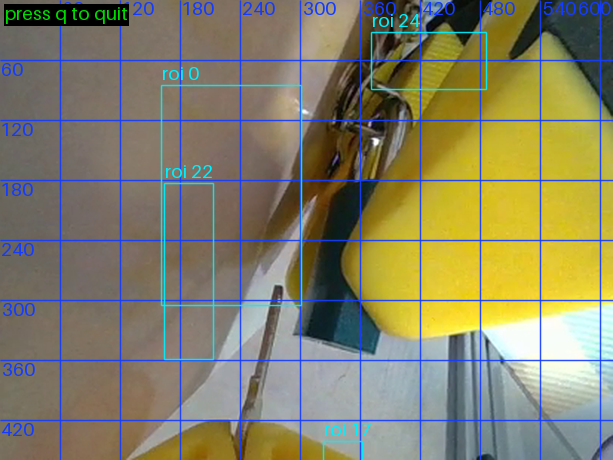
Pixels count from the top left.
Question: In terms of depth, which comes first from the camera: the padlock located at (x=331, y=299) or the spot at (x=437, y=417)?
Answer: The padlock located at (x=331, y=299)

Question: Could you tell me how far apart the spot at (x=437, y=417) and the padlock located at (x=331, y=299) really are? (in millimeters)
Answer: 427 mm

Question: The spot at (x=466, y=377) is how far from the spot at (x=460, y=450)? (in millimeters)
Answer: 108 mm

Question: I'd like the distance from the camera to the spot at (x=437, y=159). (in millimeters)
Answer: 75 mm

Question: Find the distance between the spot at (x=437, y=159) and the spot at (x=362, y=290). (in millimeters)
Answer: 20 mm

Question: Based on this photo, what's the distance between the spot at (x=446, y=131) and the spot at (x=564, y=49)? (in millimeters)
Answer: 16 mm

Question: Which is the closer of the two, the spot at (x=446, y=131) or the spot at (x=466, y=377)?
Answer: The spot at (x=446, y=131)

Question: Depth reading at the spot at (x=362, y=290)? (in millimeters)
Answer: 81 mm

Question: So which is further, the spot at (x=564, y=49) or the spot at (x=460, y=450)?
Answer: The spot at (x=460, y=450)

